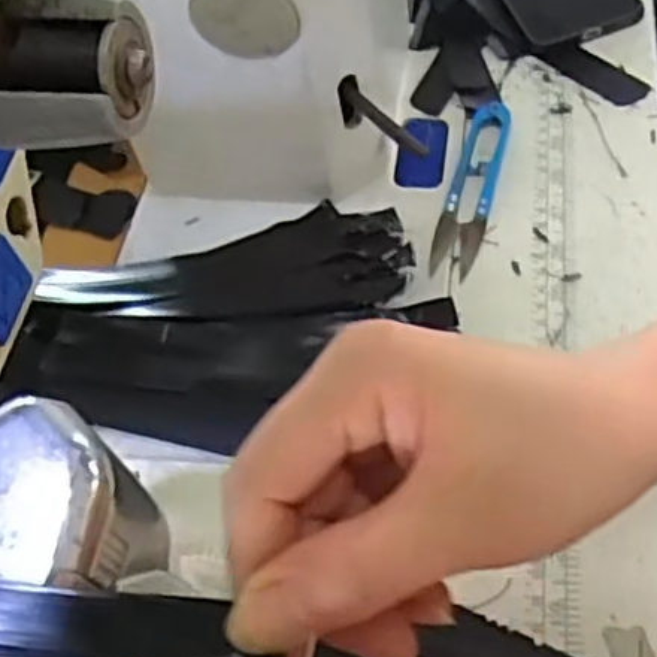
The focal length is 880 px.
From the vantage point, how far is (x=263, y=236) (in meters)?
0.476

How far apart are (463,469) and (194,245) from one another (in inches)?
12.03

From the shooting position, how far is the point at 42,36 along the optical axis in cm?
11.6

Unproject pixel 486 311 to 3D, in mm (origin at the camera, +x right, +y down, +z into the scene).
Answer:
(77, -8, 432)

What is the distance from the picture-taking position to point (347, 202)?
48.4cm

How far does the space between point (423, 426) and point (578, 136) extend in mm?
313

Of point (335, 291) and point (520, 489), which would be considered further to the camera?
point (335, 291)

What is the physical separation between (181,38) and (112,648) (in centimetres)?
26.8

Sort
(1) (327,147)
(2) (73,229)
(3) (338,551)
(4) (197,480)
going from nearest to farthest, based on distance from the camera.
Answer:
(3) (338,551)
(4) (197,480)
(1) (327,147)
(2) (73,229)

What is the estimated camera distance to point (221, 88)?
418 millimetres

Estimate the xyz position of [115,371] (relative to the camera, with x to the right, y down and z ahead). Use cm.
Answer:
(-9.4, 1.7, 42.3)

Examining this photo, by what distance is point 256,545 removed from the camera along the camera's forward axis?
0.707 feet

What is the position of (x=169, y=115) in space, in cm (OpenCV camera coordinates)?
(-7.7, -10.4, 43.9)

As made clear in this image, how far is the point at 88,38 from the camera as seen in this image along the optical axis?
0.117m

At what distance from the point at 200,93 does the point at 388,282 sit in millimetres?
127

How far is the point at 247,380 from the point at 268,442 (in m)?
0.184

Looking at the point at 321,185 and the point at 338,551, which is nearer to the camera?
the point at 338,551

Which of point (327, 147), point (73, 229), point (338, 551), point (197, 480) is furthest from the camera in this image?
point (73, 229)

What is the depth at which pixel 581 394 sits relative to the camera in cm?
22.1

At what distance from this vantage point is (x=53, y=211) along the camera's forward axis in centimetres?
51.4

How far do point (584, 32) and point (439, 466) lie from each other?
0.380 m

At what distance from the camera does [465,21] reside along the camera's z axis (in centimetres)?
53.5

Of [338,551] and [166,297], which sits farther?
[166,297]
